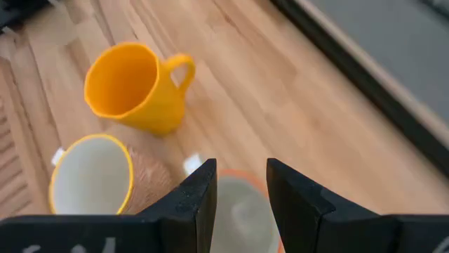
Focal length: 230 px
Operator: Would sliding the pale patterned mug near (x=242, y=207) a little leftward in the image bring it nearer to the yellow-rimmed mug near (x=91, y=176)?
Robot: yes
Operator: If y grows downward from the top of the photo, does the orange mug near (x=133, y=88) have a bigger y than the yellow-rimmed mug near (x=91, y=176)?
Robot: no
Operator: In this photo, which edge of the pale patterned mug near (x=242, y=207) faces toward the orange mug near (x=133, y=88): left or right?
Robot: left
